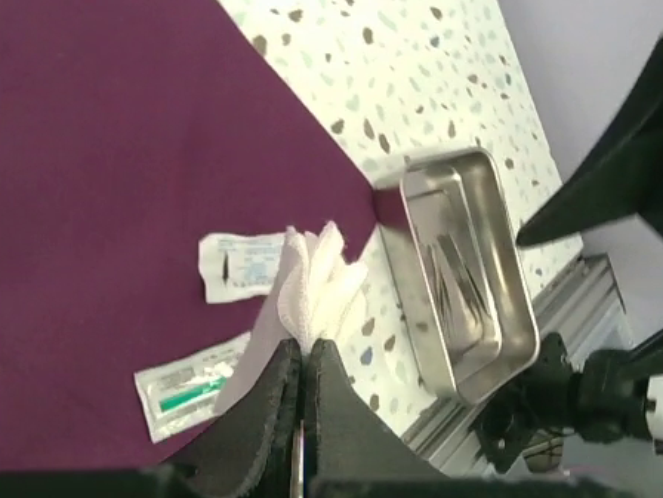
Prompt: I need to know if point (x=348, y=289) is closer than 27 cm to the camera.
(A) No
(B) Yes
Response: B

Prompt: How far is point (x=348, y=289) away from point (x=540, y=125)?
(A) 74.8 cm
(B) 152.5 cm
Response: A

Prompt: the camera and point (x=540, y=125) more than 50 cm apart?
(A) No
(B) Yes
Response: B

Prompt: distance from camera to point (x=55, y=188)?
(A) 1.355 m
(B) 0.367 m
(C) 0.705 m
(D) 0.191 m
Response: B

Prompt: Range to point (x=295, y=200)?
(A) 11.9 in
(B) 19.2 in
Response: B

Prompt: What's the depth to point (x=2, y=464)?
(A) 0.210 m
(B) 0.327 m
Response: B

